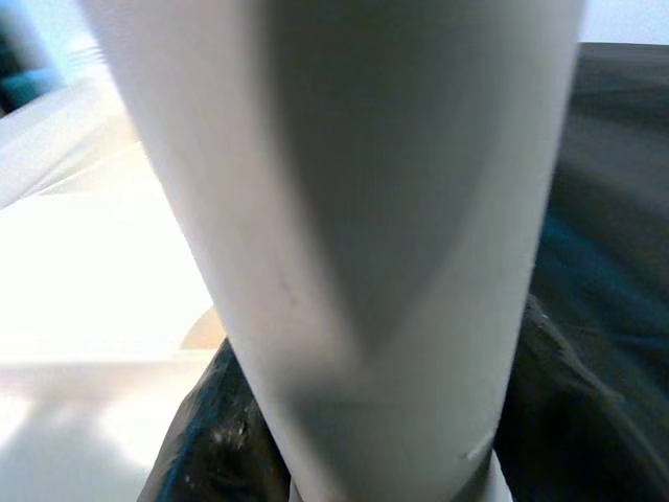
In this image, the depth of pixel 215,95 is roughly 0.040 m.
Straight-line distance, pixel 215,95 to pixel 358,21: 0.015 m.
The camera is separated from pixel 573,394 by 0.057 m.
Seen from the camera, pixel 207,142 lies at a depth of 0.043 m.
The distance separating pixel 573,394 and pixel 465,472 is roughly 0.019 m.
